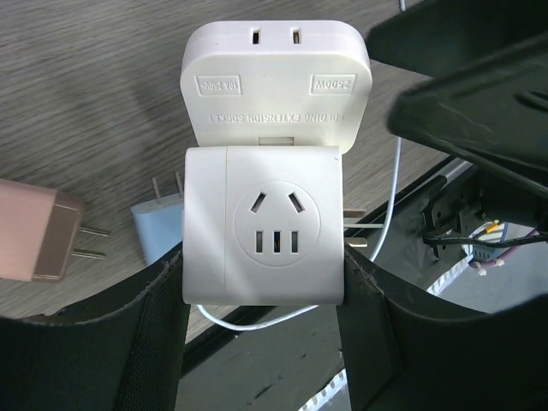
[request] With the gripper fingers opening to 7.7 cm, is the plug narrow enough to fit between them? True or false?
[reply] True.
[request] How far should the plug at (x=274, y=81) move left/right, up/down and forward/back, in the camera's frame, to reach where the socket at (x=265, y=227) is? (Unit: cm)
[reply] Left by 0.3 cm / down by 4.8 cm / forward by 1.0 cm.
